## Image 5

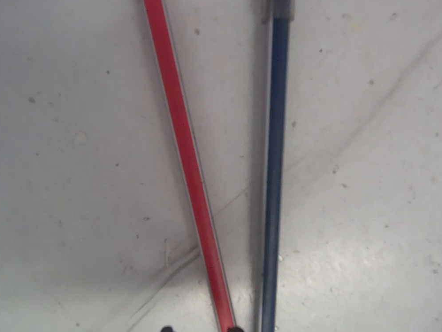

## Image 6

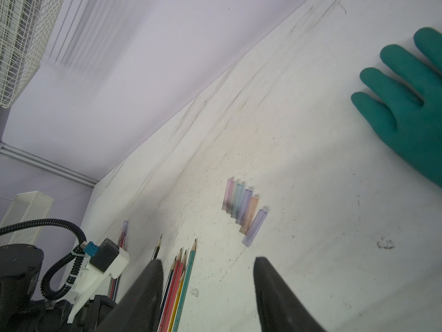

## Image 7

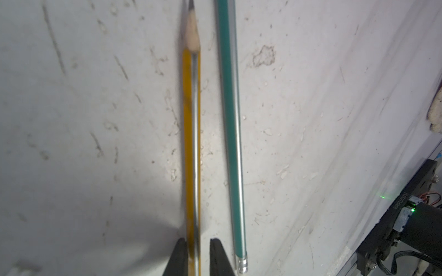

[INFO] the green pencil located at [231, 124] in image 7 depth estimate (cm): 9.0
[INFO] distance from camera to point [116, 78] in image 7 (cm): 6.1
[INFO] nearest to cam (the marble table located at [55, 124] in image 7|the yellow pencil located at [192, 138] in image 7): marble table
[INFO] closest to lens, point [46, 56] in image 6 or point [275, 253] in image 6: point [275, 253] in image 6
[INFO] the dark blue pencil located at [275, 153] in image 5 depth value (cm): 10.4
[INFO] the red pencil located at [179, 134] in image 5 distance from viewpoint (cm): 9.9
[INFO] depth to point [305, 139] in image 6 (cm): 25.3
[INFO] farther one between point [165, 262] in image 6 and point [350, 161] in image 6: point [165, 262] in image 6
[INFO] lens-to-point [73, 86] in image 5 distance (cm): 9.7
